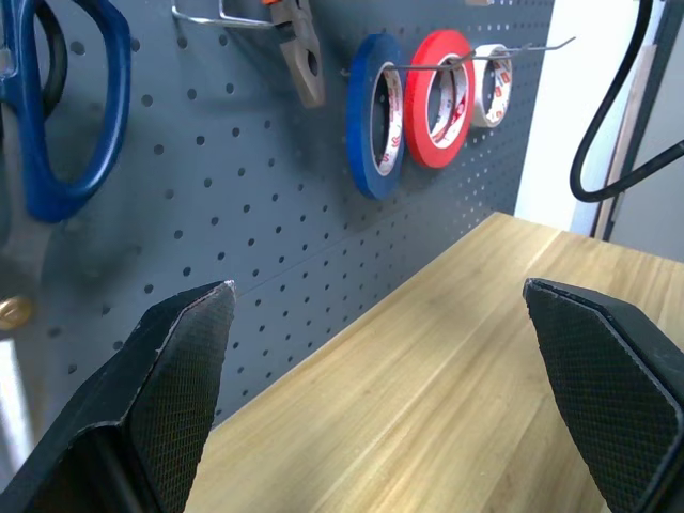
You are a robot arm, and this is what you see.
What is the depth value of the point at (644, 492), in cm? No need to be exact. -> 6 centimeters
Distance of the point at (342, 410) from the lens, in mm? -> 319 millimeters
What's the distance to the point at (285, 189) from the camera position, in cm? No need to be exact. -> 30 centimeters
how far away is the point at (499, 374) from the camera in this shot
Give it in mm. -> 348 millimeters
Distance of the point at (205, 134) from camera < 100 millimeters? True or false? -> False
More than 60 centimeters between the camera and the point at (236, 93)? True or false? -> False
